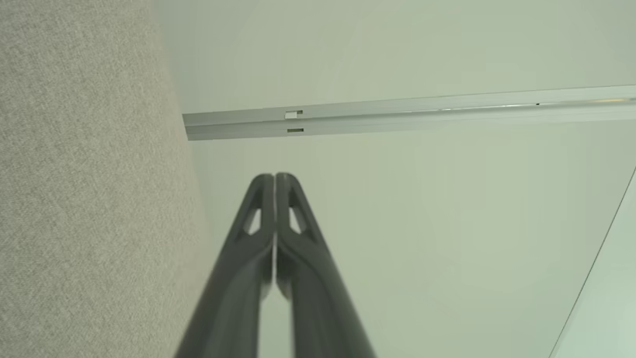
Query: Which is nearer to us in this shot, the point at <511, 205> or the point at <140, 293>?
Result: the point at <140, 293>
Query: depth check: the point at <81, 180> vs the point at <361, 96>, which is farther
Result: the point at <361, 96>
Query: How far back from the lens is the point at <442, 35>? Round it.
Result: 71 cm
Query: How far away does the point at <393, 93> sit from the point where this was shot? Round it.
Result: 77 cm
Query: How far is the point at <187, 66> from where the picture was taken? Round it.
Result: 71 cm
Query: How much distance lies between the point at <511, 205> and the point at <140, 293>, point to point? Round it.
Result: 89 cm
